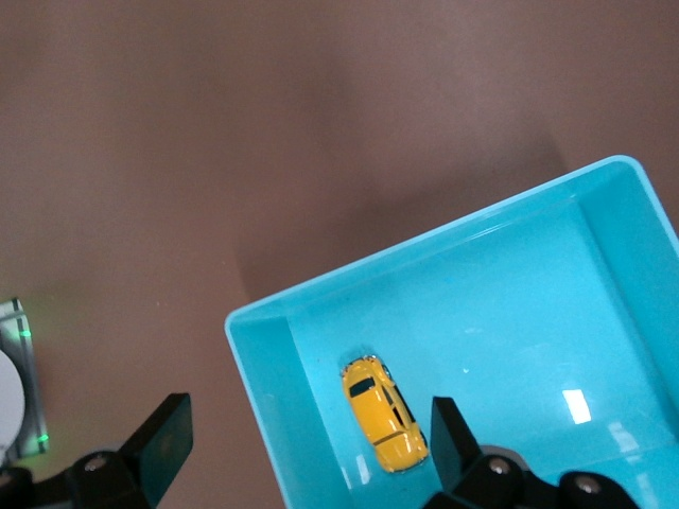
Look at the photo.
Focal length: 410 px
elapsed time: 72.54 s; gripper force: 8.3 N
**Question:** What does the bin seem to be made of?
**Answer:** It seems to be made of smooth, glossy plastic.

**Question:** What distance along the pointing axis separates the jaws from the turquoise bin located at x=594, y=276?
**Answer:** About 19 centimetres along the axis.

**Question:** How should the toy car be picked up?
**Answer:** Grip it gently across its narrow sides and lift it straight up.

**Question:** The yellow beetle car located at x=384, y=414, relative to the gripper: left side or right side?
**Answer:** Right, no doubt.

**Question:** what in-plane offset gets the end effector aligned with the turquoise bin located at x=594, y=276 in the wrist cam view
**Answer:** I'd say 23 centimetres to the right and 2 centimetres up.

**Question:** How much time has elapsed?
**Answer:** 72.54 s have elapsed.

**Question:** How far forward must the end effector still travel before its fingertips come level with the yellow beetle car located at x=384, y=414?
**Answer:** It's 18 centimetres.

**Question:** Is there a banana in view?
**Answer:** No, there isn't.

